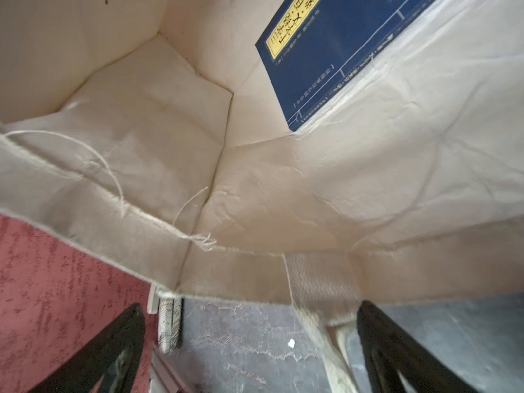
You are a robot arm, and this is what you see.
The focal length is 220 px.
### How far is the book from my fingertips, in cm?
~19.7 cm

